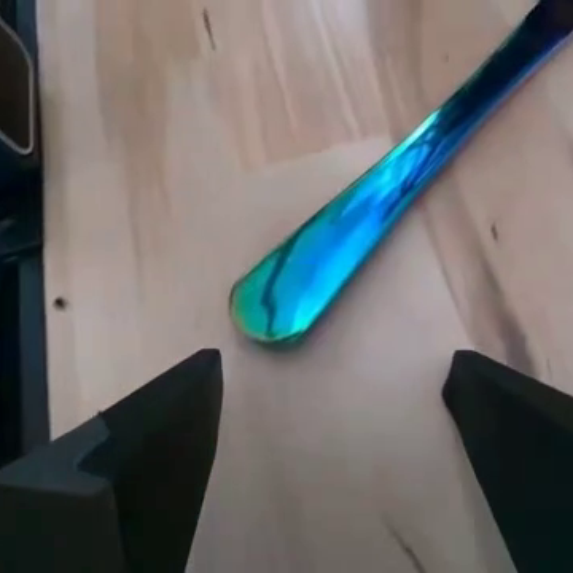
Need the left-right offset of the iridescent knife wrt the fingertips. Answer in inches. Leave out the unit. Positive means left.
+0.5

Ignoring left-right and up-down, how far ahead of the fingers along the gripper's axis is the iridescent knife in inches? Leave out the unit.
0.4

